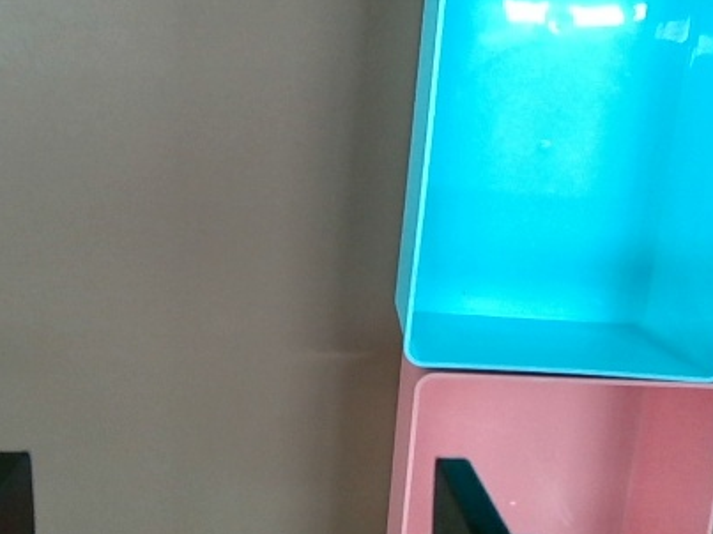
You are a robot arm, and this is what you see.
Operator: How far off is pixel (103, 388) from the blue bin at (420, 151)? Tell me briefly.
Robot: Straight-line distance, the blue bin at (420, 151) to pixel (103, 388): 34.3 cm.
Operator: Tell me the distance between the camera and pixel (646, 269). Use a full sentence.
Robot: Along the camera's viewing axis, pixel (646, 269) is 61.9 cm out.
Operator: what is distance between pixel (352, 175) and pixel (614, 53)
Use a full sentence.
Robot: Measured in 3D, the distance from pixel (352, 175) to pixel (614, 53) is 23.5 cm.
Operator: What is the true 3D distance from pixel (533, 276) to pixel (646, 269)? Use a full sentence.
Robot: A straight line from pixel (533, 276) to pixel (646, 269) would be 9.8 cm long.
Operator: Answer this for the image: pixel (13, 430) closer to the camera than the blue bin at (420, 151)? Answer yes or no.
Robot: No.
Operator: Please tell me the depth of pixel (533, 276) as seen from the camera. Use a full sentence.
Robot: Pixel (533, 276) has a depth from the camera of 61.2 cm.
Operator: Guess how far pixel (103, 388) is from the lens. Use a full sentence.
Robot: Looking through the camera, pixel (103, 388) is about 59.3 cm away.
Operator: If I'm looking through this camera, how far away is pixel (202, 329)? Use a full sentence.
Robot: In camera coordinates, pixel (202, 329) has a depth of 58.9 cm.
